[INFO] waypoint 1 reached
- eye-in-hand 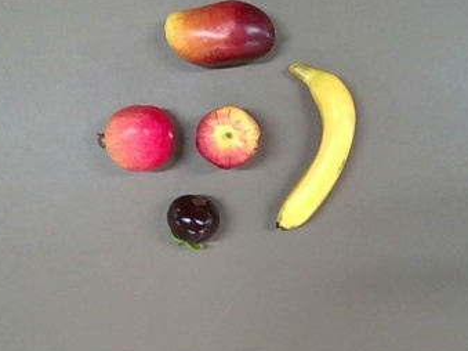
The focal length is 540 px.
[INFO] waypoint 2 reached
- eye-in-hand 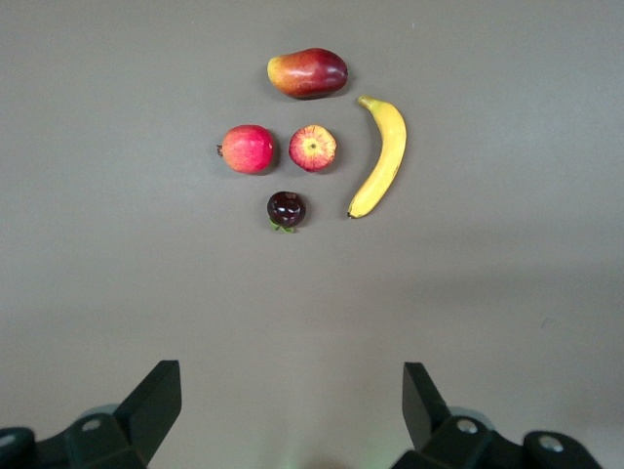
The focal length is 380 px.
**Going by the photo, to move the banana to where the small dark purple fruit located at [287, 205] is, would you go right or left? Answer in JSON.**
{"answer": "left"}

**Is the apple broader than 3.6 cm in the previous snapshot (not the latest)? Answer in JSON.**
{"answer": true}

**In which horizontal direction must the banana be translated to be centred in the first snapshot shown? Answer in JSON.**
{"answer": "left"}

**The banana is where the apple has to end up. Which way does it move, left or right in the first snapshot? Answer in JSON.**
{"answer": "right"}

